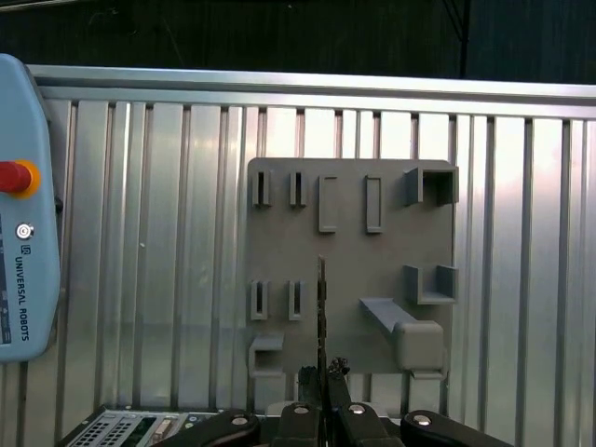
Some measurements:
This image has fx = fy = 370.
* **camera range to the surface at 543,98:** 37.9cm
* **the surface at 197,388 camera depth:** 37.5cm
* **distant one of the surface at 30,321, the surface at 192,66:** the surface at 192,66
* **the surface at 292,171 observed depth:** 35.0cm
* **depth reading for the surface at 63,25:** 116.4cm
